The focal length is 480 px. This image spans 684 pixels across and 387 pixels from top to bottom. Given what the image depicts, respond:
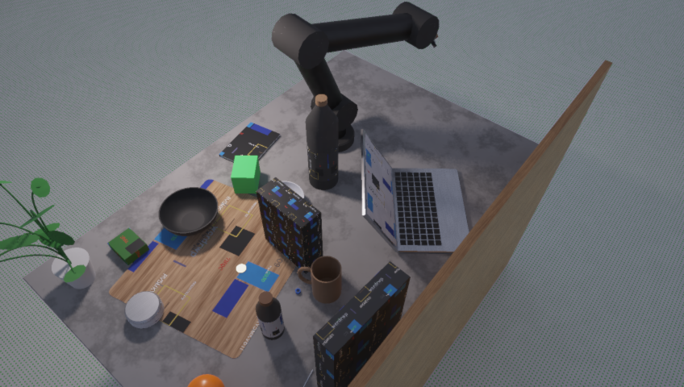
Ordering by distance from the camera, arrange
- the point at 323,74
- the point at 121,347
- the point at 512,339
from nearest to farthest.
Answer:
the point at 121,347 → the point at 323,74 → the point at 512,339

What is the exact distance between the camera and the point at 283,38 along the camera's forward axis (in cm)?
117.3

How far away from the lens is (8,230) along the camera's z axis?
84.28 inches

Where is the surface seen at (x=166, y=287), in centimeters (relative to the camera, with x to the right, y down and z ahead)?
(-44.4, 23.8, 122.3)

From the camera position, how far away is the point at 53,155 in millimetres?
2434

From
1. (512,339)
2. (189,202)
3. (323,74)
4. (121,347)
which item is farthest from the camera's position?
(512,339)

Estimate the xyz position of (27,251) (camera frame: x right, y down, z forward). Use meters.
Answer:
(-1.349, 0.250, 2.070)

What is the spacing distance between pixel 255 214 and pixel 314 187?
19.3cm

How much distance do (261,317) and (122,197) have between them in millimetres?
1502

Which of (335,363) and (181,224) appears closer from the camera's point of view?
(335,363)

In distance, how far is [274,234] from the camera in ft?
4.081

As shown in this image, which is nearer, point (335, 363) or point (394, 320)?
point (335, 363)

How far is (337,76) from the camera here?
178.3 cm

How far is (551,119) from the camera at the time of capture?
264.2 cm

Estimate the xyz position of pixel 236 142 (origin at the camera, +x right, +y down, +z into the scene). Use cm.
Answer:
(-33.6, -16.3, 154.2)

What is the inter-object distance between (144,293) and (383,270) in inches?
24.01

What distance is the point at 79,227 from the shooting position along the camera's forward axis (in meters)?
2.153

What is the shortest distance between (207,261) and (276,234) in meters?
0.203

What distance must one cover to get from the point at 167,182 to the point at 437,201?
80.2 cm

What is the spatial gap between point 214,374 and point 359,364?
33.3 cm

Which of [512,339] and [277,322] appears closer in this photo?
[277,322]

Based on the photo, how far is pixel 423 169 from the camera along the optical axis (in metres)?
1.474

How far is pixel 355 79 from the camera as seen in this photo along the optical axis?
1.772 metres
